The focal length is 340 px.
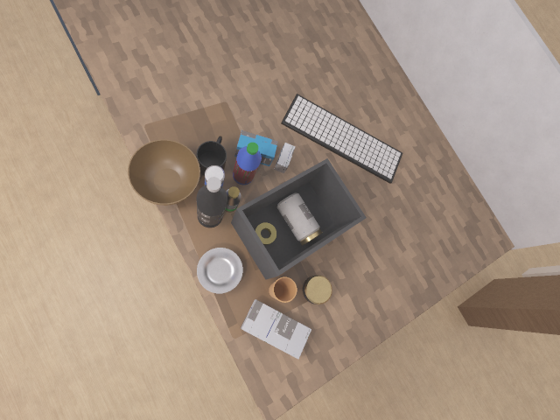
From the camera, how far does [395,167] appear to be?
1.193 meters

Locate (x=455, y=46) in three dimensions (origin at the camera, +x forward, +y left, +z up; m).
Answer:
(1.107, -0.572, 0.532)

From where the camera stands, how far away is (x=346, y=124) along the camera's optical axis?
1.188 m

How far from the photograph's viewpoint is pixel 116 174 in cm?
171.8

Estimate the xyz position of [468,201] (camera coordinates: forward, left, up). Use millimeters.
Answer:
(1243, -691, 30)

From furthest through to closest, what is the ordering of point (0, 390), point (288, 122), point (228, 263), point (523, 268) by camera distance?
point (523, 268), point (0, 390), point (288, 122), point (228, 263)

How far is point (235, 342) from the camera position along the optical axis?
0.947 m

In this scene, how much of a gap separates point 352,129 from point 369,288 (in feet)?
1.774

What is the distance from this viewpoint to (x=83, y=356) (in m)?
1.494

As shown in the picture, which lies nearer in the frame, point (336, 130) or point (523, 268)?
point (336, 130)

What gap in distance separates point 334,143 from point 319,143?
0.172 feet

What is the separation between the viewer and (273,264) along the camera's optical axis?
2.797 ft

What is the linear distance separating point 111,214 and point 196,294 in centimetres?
57.1

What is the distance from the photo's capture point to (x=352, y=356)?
1010 mm

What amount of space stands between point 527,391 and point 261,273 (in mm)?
1918

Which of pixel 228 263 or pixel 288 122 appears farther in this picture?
pixel 288 122

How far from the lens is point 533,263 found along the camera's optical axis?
7.070ft

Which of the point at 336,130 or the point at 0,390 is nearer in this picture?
the point at 336,130

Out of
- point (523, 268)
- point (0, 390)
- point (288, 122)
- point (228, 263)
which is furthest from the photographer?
point (523, 268)

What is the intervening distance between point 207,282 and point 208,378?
0.862 m

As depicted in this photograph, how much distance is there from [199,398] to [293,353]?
0.874 meters

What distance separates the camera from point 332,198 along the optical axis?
1.033 meters

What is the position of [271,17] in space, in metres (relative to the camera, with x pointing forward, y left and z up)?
(1.250, 0.031, 0.707)
